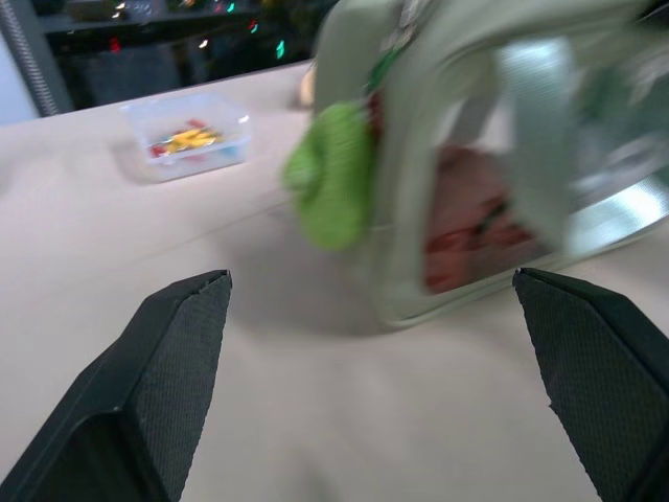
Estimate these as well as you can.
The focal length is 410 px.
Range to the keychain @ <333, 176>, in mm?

189 millimetres

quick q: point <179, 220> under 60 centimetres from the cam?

Yes

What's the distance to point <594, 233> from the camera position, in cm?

28.5 centimetres

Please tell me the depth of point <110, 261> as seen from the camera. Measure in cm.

28.4 centimetres

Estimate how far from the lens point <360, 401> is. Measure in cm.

18.9 centimetres

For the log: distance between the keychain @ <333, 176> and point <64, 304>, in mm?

188 millimetres

